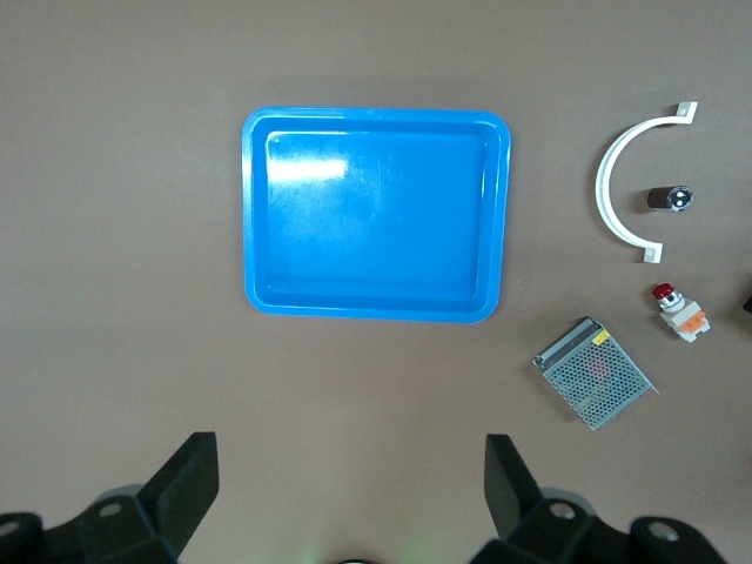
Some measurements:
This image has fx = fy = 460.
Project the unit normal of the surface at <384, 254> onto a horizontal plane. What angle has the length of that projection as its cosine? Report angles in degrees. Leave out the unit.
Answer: 90
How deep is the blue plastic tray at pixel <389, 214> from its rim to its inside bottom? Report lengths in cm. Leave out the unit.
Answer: 2.9
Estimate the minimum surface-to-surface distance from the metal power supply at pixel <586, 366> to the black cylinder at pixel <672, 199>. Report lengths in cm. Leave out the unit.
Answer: 15.9
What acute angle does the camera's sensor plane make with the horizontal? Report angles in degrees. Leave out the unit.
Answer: 11
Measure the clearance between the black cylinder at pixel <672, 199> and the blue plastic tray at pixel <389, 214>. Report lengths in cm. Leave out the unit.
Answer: 18.4
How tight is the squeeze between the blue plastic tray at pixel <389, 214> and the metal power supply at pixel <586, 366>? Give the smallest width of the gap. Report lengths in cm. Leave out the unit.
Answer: 9.6
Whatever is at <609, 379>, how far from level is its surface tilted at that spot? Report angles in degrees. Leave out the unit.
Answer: 2
